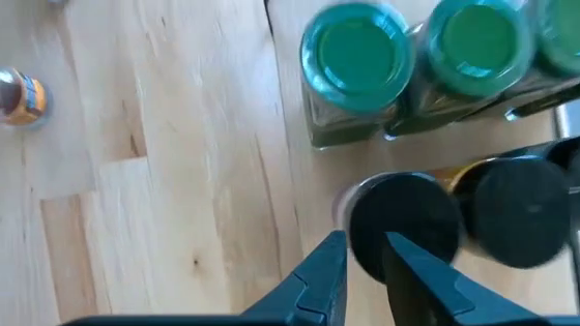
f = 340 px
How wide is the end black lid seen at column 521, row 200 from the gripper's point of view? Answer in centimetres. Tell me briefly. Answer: Close to 4.0 cm.
